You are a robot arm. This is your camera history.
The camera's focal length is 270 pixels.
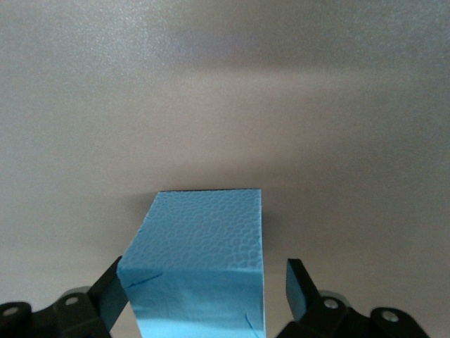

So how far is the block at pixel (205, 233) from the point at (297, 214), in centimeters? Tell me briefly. Close to 5.8 cm.
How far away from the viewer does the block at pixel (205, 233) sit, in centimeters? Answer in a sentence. That's 11.7 cm.
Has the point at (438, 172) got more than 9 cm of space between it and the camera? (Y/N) Y
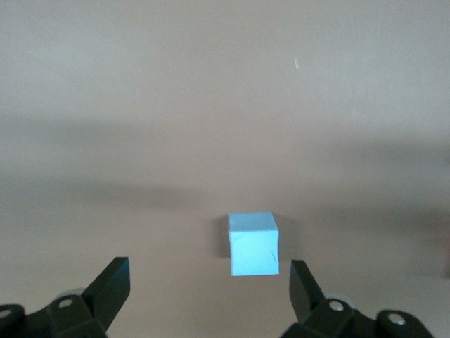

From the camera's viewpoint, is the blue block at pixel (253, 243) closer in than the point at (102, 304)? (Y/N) N
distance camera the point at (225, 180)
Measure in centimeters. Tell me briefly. Close to 35.6 cm.
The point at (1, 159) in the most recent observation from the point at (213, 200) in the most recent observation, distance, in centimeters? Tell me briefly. About 28.1 cm.
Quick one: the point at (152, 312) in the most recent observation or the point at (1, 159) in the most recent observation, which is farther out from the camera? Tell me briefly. Probably the point at (152, 312) in the most recent observation.
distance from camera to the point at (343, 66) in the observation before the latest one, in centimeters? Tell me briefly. Maybe 11.4 cm.
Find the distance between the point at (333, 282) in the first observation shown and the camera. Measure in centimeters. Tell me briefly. Estimated at 17.2 cm.
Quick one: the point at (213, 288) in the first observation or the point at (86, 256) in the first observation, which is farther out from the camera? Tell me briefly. The point at (86, 256) in the first observation.
